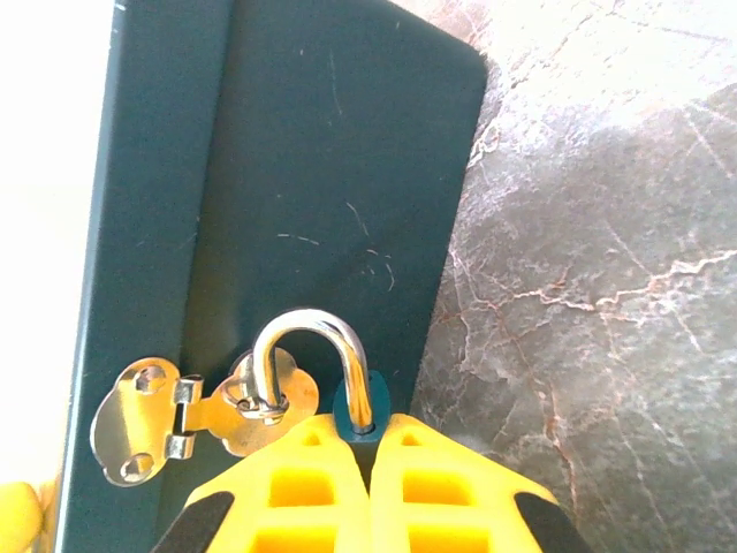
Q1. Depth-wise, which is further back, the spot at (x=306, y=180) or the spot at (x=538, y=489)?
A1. the spot at (x=306, y=180)

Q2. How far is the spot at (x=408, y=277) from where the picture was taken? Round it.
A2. about 10 centimeters

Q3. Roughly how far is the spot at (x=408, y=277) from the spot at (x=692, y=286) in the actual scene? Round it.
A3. about 5 centimeters

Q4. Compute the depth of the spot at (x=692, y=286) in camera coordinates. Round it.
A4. about 7 centimeters

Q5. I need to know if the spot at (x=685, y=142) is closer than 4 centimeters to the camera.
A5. no

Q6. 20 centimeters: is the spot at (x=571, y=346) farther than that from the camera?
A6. no

